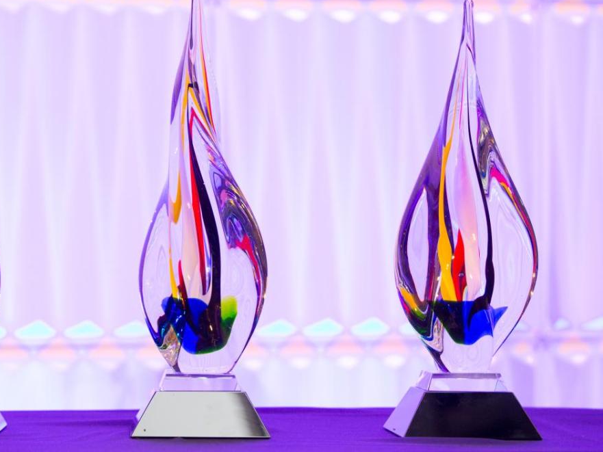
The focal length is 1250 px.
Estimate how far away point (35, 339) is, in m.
1.360
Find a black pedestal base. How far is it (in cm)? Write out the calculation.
Location: (460, 415)
Opposite edges: (392, 414), (530, 420)
Apparent size = sqrt((530 - 392)^2 + (420 - 414)^2) = 138 px
Physical size ≈ 11.3 cm
Depth = focal length * physical size / apparent size = 1250 * 11.3 / 138 = 102.4 cm
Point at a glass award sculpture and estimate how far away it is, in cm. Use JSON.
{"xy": [201, 269], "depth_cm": 102.0}
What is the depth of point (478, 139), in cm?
105.0
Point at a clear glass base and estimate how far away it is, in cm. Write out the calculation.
Location: (460, 381)
Opposite edges: (417, 381), (505, 386)
Apparent size = sqrt((505 - 417)^2 + (386 - 381)^2) = 88 px
Physical size ≈ 7.3 cm
Depth = focal length * physical size / apparent size = 1250 * 7.3 / 88 = 103.7 cm
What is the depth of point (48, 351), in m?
1.360
